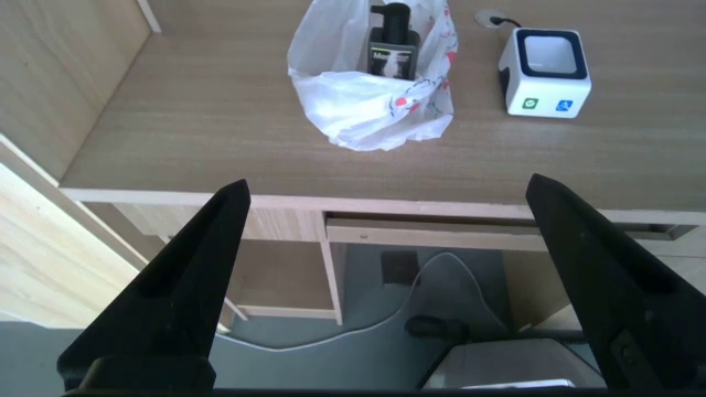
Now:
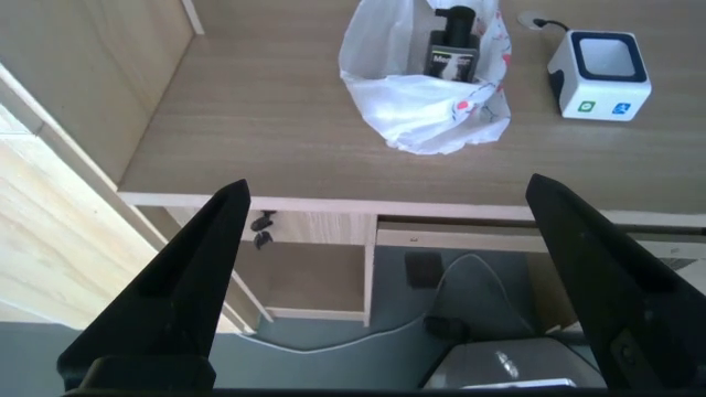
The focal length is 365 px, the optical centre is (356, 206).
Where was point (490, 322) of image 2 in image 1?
[463, 320]
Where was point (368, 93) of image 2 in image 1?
[308, 89]
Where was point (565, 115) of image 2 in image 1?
[510, 112]
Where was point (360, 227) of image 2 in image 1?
[307, 224]
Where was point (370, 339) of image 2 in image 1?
[343, 337]
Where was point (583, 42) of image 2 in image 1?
[528, 40]
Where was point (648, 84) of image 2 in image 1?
[588, 81]
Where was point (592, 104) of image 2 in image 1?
[536, 101]
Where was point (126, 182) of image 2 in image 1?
[68, 178]
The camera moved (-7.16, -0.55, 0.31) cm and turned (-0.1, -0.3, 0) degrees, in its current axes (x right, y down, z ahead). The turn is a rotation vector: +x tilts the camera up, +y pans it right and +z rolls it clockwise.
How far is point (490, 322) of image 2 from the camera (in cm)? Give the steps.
Match in image 1: (463, 320)
Lens distortion: small
Without the rotation = (463, 320) rotated by (0.1, 0.3, 0) degrees = (465, 319)
Parallax in x = 465 - 490 = -25 px
Pixels from centre = 465 - 356 = 109 px
Depth = (focal length · move right - pixels from centre · move ahead) / parallax = (365 · (-7.16) - 109 · 0.31) / (-25) = (-2613.4 - 33.79) / (-25) = -2647.19 / (-25) = 105.9 cm
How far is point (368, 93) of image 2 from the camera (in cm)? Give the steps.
Match in image 1: (308, 89)
Lens distortion: small
Without the rotation = (308, 89) rotated by (0.1, 0.3, 0) degrees = (310, 88)
Parallax in x = 310 - 368 = -58 px
Pixels from centre = 310 - 356 = -46 px
Depth = (focal length · move right - pixels from centre · move ahead) / parallax = (365 · (-7.16) - (-46) · 0.31) / (-58) = (-2613.4 - (-14.26)) / (-58) = -2599.14 / (-58) = 44.8 cm
